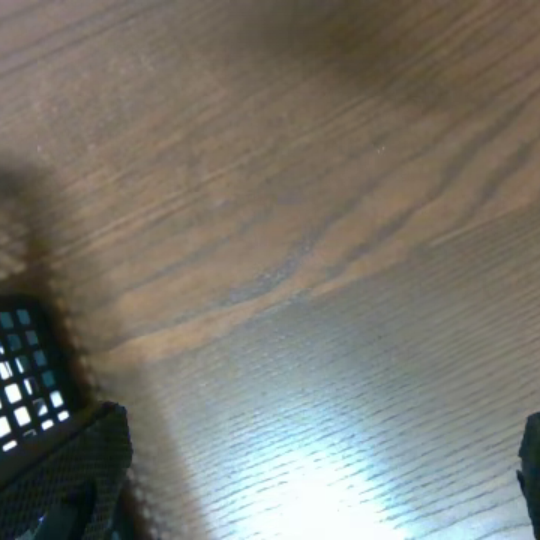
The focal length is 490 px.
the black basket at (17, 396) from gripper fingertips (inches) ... 8.3
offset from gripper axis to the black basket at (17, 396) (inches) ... left by 6.0 / down by 3.4
